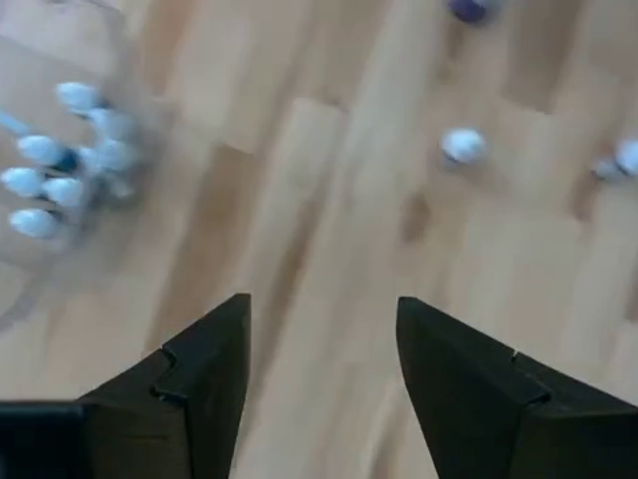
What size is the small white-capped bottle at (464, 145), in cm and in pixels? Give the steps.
True span ~ 2.6 cm
Opposite edges: (441, 148), (485, 144)
Span in pixels = sqrt((485 - 441)**2 + (148 - 144)**2) = 44 px
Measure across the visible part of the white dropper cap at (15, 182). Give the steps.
True span ~ 2.5 cm
Opposite edges: (1, 182), (43, 182)
Span in pixels = 43 - 1 = 42 px
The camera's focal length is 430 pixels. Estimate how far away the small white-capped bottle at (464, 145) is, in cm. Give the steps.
Distance = focal length * true span / span in pixels = 430 * 2.6 / 44 = 25.4 cm
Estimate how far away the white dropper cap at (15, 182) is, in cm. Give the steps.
Distance = focal length * true span / span in pixels = 430 * 2.5 / 42 = 25.6 cm
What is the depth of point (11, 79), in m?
0.30
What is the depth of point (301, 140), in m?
0.30
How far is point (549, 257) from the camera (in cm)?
29.8
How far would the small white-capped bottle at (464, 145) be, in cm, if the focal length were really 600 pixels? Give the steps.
Distance = focal length * true span / span in pixels = 600 * 2.6 / 44 = 35.5 cm
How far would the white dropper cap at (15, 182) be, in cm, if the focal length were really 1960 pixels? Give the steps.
Distance = focal length * true span / span in pixels = 1960 * 2.5 / 42 = 116.7 cm
